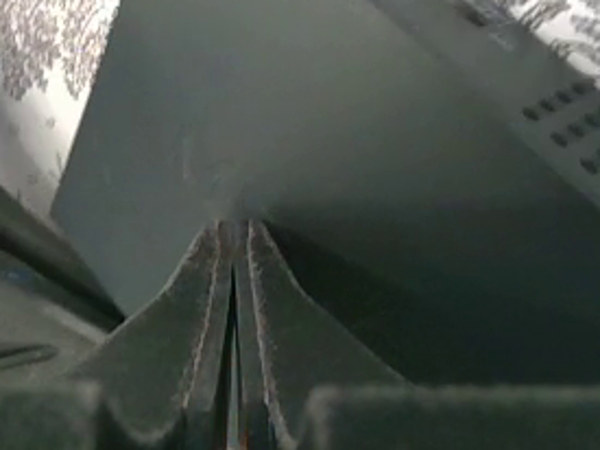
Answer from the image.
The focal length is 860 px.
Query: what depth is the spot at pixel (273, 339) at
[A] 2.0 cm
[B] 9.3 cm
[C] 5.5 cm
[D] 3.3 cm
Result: [B] 9.3 cm
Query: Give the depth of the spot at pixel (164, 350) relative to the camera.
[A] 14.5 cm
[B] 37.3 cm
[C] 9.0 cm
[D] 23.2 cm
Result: [C] 9.0 cm
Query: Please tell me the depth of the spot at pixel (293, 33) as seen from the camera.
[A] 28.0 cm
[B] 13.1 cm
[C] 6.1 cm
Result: [B] 13.1 cm
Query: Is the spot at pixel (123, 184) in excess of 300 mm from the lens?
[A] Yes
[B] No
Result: [B] No
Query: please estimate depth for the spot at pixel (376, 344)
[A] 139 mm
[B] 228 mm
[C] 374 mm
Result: [A] 139 mm
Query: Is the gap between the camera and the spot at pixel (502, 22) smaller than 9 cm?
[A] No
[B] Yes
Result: [A] No
